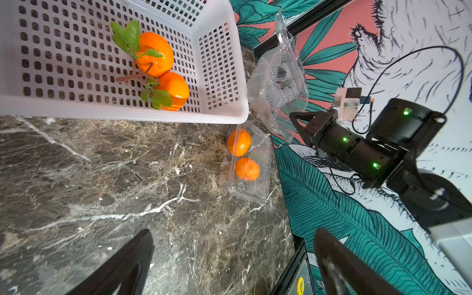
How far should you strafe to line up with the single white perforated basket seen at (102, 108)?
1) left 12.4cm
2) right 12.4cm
1
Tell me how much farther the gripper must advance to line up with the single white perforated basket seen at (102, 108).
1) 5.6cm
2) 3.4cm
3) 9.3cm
3
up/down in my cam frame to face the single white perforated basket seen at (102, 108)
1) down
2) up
2
